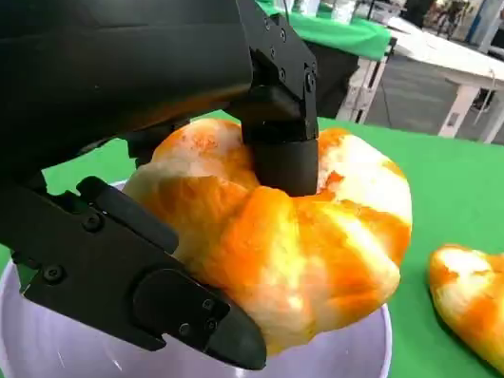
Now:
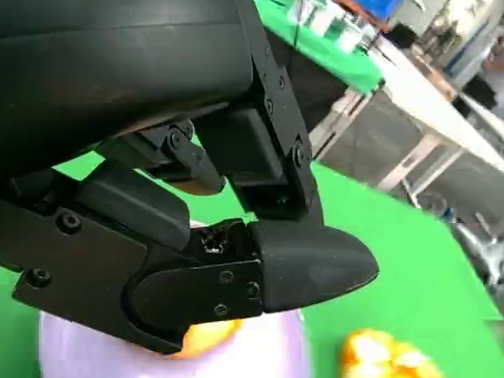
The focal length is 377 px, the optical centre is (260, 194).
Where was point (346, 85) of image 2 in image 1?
[356, 56]
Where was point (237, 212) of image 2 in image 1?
hidden
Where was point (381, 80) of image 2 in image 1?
[392, 38]
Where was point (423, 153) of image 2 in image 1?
[466, 106]
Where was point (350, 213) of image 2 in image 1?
[393, 155]
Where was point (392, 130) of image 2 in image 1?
[427, 111]
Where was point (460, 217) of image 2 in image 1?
out of view
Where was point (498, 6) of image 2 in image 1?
out of view
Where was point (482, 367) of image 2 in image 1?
out of view
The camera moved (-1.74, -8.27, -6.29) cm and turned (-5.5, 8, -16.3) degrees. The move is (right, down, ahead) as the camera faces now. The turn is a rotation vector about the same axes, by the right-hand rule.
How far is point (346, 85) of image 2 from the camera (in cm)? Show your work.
Match in image 1: (356, 56)
Lens distortion: small
Without the rotation = (356, 56) rotated by (5.5, -8, 16.3) degrees = (344, 45)
Parallax in y = 45 - 85 = -40 px
Pixels from centre = 45 - 194 = -149 px
Depth = (focal length * move down - pixels from centre * move ahead) / parallax = (377 * (-8.27) - (-149) * (-6.29)) / (-40) = (-3117.79 - 937.21) / (-40) = -4055 / (-40) = 101.4 cm
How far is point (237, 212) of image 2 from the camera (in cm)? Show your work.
Match in image 1: hidden, so can't triangulate
Depth: about 41.4 cm
